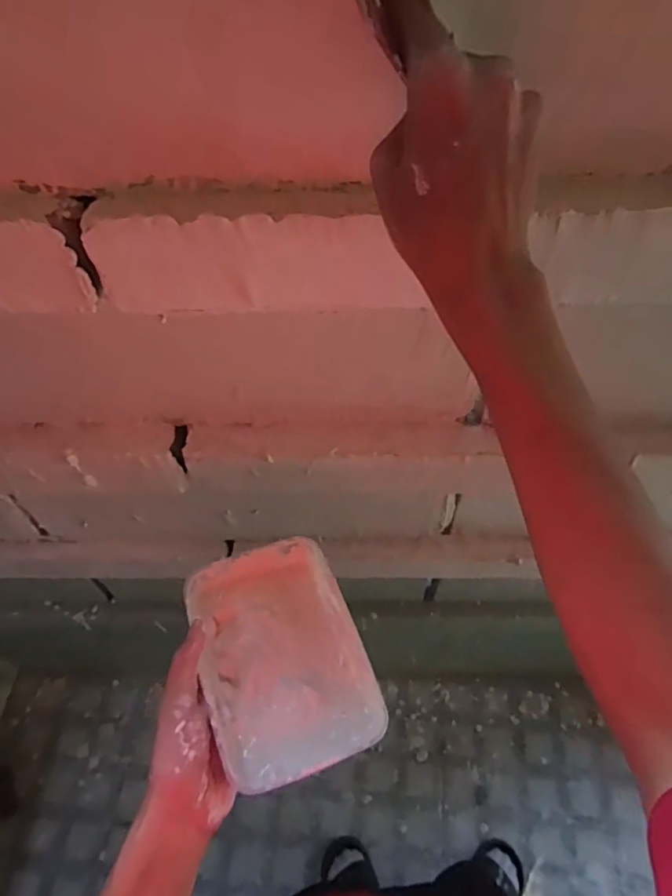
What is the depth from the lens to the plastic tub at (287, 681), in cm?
41.5
